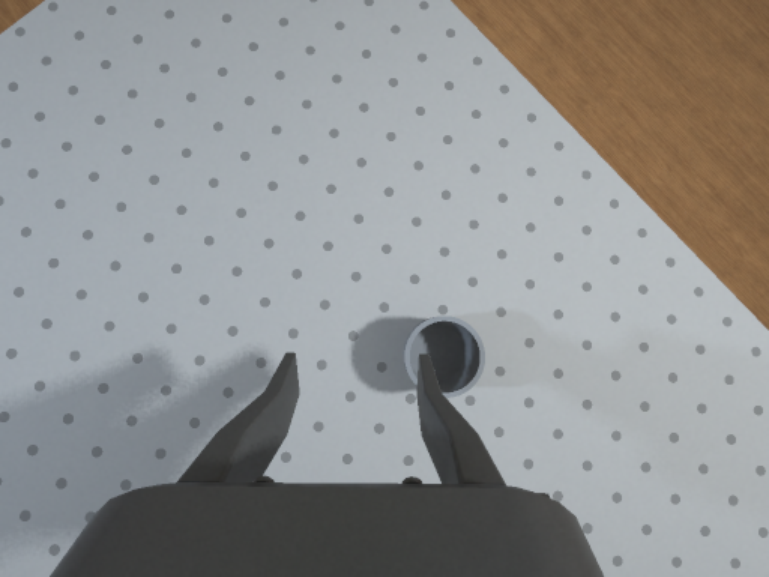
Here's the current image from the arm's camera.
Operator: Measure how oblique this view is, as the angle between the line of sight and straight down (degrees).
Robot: 5°
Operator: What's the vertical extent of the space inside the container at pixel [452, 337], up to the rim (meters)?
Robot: 0.027 meters
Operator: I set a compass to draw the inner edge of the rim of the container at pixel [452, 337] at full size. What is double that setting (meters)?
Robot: 0.038 meters
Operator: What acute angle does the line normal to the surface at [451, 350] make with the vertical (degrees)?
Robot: 0°
